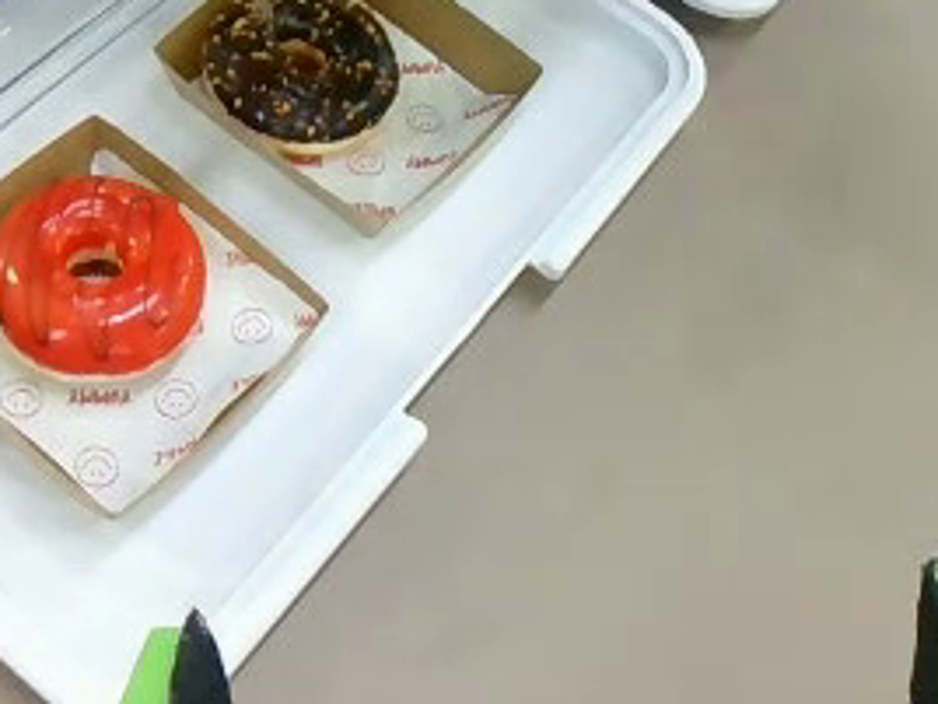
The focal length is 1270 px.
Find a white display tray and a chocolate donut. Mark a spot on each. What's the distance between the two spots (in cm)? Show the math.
White display tray: pixel (57, 583), depth ≈ 45.9 cm
Chocolate donut: pixel (299, 57), depth ≈ 59.5 cm
Offset across the image ≈ 23.2 cm
Depth offset = 59.5 - 45.9 = 13.6 cm
Distance = √(offset across the image² + depth offset²) = √(23.2² + 13.6²) = 26.9 cm
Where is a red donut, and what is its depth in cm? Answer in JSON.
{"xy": [96, 274], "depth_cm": 51.2}
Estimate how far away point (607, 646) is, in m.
0.509
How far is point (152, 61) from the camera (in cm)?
57.7
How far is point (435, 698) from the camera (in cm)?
48.2
